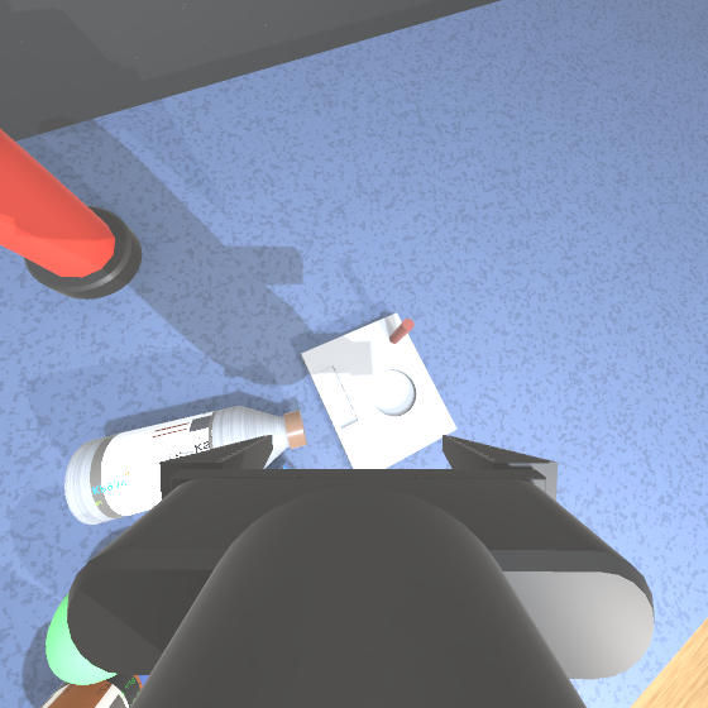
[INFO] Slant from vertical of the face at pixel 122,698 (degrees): 0
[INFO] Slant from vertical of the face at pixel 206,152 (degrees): 90
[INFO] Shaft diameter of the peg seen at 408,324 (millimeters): 11
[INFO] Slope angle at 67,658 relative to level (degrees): 12
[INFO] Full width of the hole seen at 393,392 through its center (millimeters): 46
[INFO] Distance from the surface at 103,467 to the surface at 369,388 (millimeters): 209
